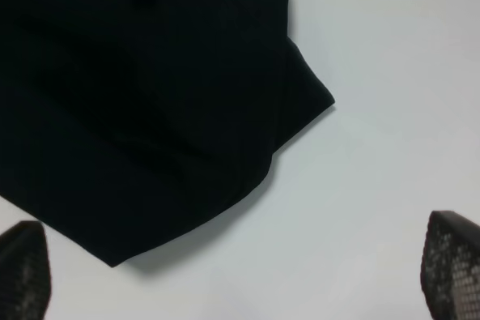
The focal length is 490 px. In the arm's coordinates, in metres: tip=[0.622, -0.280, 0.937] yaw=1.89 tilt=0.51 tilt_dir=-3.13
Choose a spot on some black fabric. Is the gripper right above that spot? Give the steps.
Black fabric: pixel (137, 81)
Spot straight below the gripper: (167, 202)
Offset right in the picture ≈ -0.019 m
Offset up in the picture ≈ 0.074 m
Picture right, in the arm's axes = (cos(yaw), sin(yaw)) = (cos(1.89), sin(1.89)) = (-0.314, 0.949)
Picture up, in the arm's axes = (-sin(yaw), cos(yaw)) = (-0.949, -0.314)
Move = offset right × picture right + offset up × picture up = -0.019 × (-0.314, 0.949) + 0.074 × (-0.949, -0.314) = (-0.064, -0.041) m
Target = tip + move = (0.622, -0.280) + (-0.064, -0.041) = (0.558, -0.321) m
Length of the move = √((-0.064)² + (-0.041)²) = 0.076 m
Lined up (within 0.02 m)? 0.076 ≥ 0.02, so no
